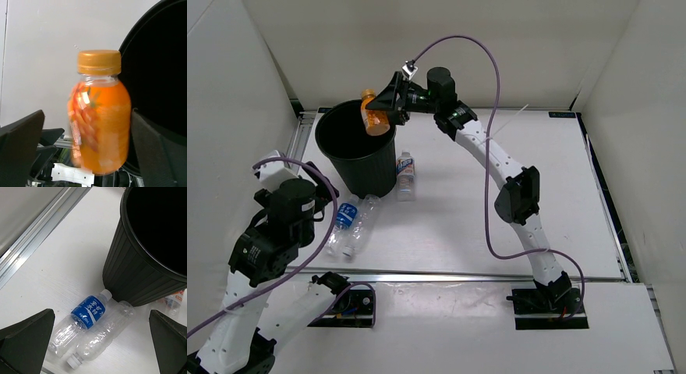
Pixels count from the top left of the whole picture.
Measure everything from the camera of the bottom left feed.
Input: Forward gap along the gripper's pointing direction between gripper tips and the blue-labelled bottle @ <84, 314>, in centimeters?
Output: 14.0 centimeters
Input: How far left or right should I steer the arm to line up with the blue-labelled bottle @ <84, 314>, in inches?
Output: 1.9 inches left
